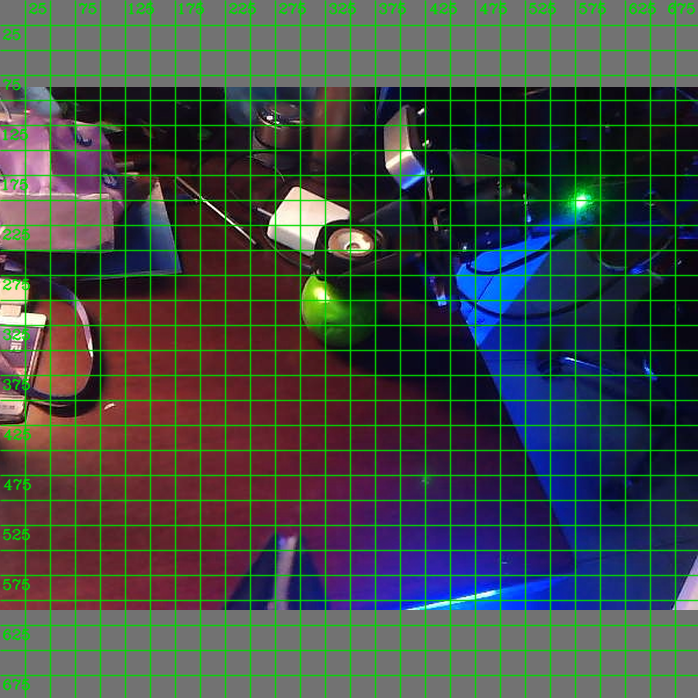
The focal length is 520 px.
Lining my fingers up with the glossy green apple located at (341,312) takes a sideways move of 0.4in to the right.
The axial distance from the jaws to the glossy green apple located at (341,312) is 14.7in.
